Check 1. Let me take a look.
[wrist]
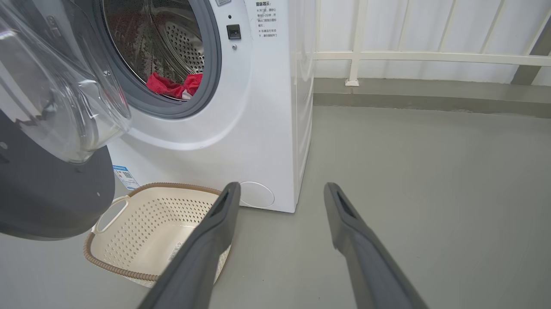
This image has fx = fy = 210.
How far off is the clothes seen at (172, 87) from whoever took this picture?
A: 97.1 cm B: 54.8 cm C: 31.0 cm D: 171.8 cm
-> B
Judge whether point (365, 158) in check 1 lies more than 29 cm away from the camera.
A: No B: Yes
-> B
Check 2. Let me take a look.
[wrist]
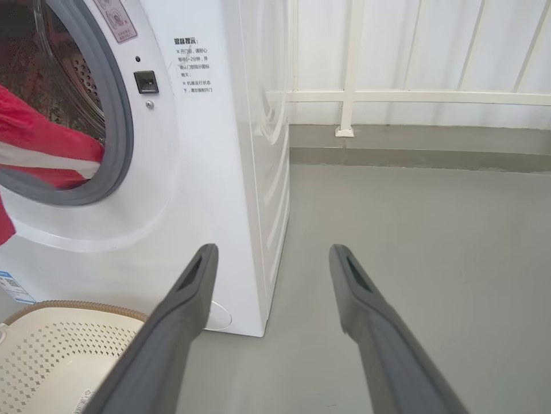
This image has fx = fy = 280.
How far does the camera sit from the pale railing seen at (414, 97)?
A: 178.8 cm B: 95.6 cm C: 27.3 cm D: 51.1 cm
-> B
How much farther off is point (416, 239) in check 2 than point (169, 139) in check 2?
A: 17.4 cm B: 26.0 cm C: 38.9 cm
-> C
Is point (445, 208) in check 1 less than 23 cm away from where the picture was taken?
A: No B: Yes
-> A
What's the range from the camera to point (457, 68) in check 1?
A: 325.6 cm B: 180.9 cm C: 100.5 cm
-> C
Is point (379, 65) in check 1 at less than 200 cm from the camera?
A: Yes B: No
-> A
